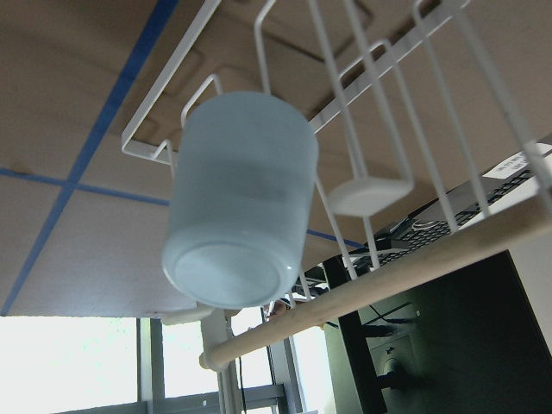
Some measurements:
<question>How far apart, point to point, are the point at (12,95) and the point at (58,275)? In inches, please. Roughly is fine.</question>
<answer>13 in</answer>
<question>Tell me whether the point at (12,95) is closer to the camera than the point at (470,87).</question>
<answer>yes</answer>
<question>Which is nearest the camera out of the point at (71,190) and the point at (77,29)?</question>
<answer>the point at (77,29)</answer>
<question>depth from camera for the point at (482,90)
In inches, please. Roughly is fine.</question>
<answer>14 in</answer>
<question>Quick check: how far is the point at (470,87) from the point at (71,190)? In inches, please. Roughly is fine.</question>
<answer>14 in</answer>
<question>Has the point at (58,275) got more than 8 in of space between it and the camera?</question>
<answer>yes</answer>
<question>Please compute the straight-line distance between the point at (122,254) and the point at (482,90). In inches, please. Roughly is fine.</question>
<answer>17 in</answer>
<question>I need to know if the point at (122,254) is closer than 9.2 in to the camera.</question>
<answer>no</answer>
